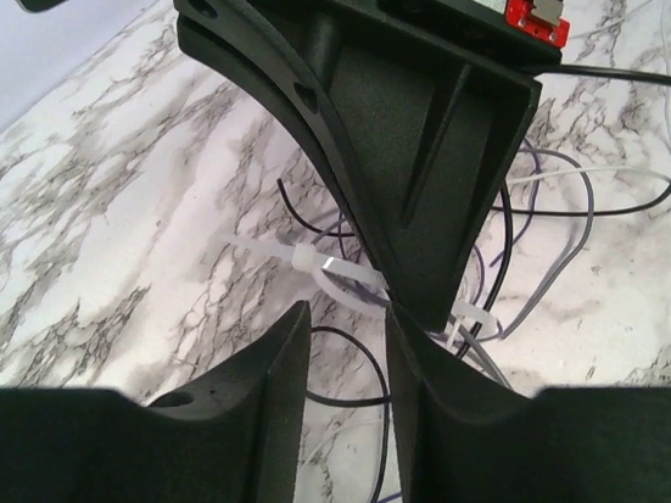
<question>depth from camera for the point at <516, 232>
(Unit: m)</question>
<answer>0.277</answer>
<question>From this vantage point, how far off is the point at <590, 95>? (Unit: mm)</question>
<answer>315</answer>
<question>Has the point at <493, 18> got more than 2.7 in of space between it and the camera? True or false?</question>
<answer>true</answer>
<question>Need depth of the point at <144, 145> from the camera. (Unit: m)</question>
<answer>0.429</answer>
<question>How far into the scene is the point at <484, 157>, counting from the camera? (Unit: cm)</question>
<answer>14.5</answer>
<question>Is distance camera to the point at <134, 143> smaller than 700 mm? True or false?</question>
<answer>true</answer>
